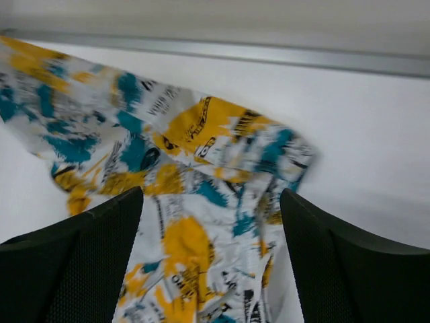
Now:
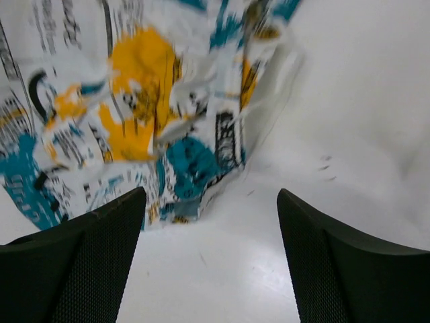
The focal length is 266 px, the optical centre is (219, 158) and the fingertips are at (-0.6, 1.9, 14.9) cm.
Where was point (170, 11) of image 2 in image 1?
[202, 205]
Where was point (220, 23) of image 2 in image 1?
[238, 216]
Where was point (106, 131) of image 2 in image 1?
[160, 307]
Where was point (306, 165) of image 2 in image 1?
out of view
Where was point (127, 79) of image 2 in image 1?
[175, 262]
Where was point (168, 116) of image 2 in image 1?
[207, 293]
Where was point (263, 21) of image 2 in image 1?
[271, 211]
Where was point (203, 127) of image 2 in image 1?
[234, 304]
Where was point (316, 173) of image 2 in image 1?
out of view
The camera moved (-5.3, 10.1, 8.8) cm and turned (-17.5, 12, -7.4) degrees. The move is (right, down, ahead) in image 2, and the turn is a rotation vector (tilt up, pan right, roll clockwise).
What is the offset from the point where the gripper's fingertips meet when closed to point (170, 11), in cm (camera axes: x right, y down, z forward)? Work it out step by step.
Match in image 1: (202, 205)
Lens distortion: small
Corrected for the turn = (202, 205) rotated by (17.5, -12, 7.4) degrees = (144, 117)
Shift in y = 117 − 11 = 106 px
Pixels from centre = 117 − 158 = -41 px
Depth = (focal length × move down − pixels from centre × move ahead) / shift = (266 × 10.1 − (-41) × 8.8) / 106 = (2686.6 − (-360.8)) / 106 = 3047.4 / 106 = 28.7 cm
Right of the camera = (x − centre x) × depth / focal length = (170 − 219) × 28.7 / 266 = -5.3 cm
Down from the camera = (y − centre y) × depth / focal length = (11 − 158) × 28.7 / 266 = -15.9 cm
From the fingertips = (right, down, depth) − fingertips = (-5.3, -15.9, 28.7) − (-0.6, 1.9, 14.9) = (-4.7, -17.8, 13.8) cm
Between the fingers? no
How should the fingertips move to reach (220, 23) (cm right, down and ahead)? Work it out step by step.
Match in image 1: (238, 216)
Lens distortion: small
Corrected for the turn = (238, 216) rotated by (17.5, -12, 7.4) degrees = (180, 132)
Shift in y = 132 − 23 = 109 px
Pixels from centre = 132 − 158 = -26 px
Depth = (focal length × move down − pixels from centre × move ahead) / shift = (266 × 10.1 − (-26) × 8.8) / 109 = (2686.6 − (-228.8)) / 109 = 2915.4 / 109 = 26.7 cm
Right of the camera = (x − centre x) × depth / focal length = (220 − 219) × 26.7 / 266 = 0.1 cm
Down from the camera = (y − centre y) × depth / focal length = (23 − 158) × 26.7 / 266 = -13.6 cm
From the fingertips = (right, down, depth) − fingertips = (0.1, -13.6, 26.7) − (-0.6, 1.9, 14.9) = (0.7, -15.5, 11.8) cm
Between the fingers? no
